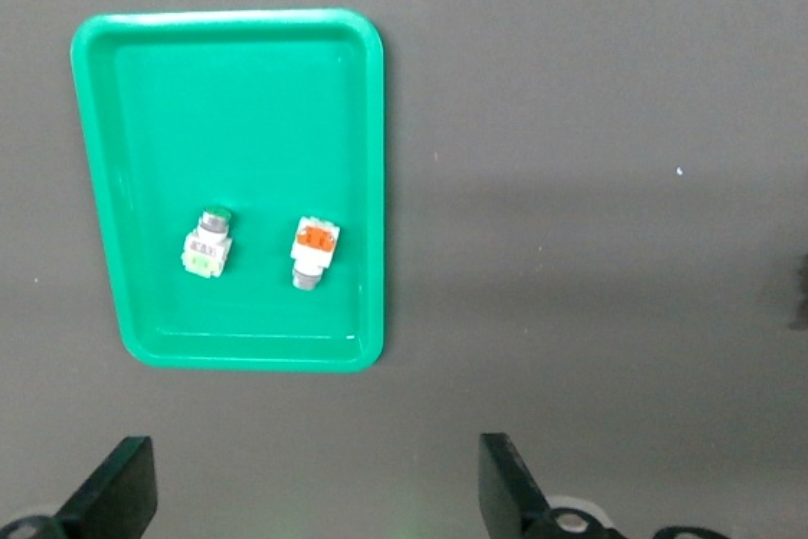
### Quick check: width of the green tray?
27 cm.

